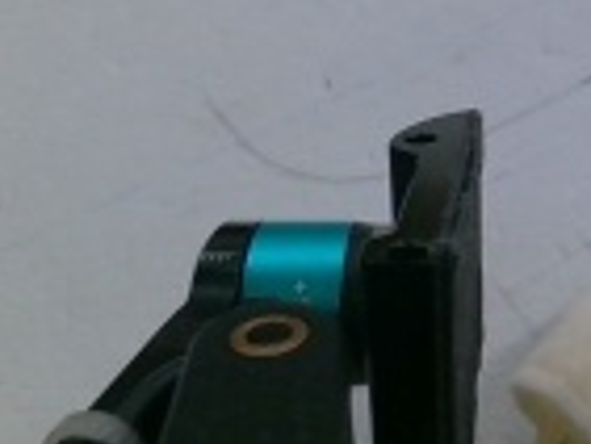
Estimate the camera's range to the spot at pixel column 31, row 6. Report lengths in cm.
21.3 centimeters
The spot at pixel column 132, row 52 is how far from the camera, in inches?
7.9 inches
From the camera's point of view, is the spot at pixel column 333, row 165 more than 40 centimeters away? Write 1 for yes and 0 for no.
0
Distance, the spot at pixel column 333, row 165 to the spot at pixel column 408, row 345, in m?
0.106 meters
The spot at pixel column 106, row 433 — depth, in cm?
7.0 centimeters
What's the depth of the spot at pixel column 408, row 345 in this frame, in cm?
7.6 centimeters
